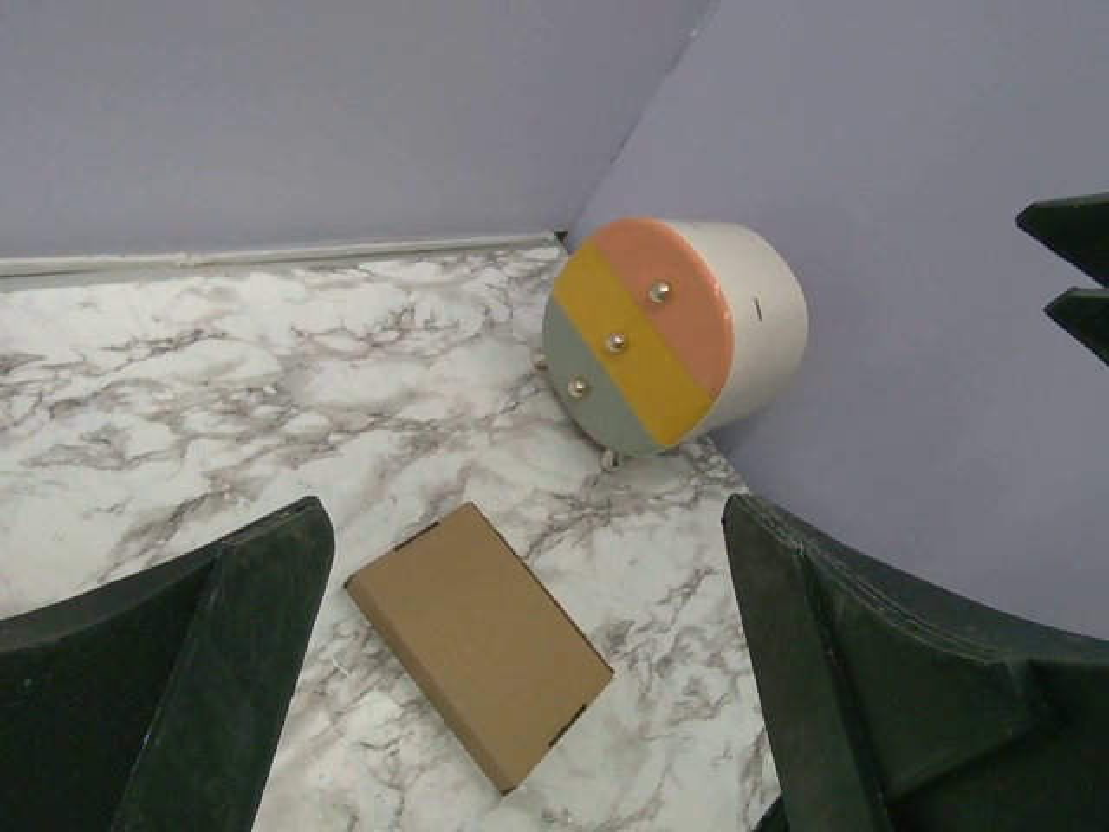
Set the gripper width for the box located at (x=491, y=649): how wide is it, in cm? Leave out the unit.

13.3

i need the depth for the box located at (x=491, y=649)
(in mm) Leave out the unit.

543

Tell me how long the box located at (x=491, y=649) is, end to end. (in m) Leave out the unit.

0.195

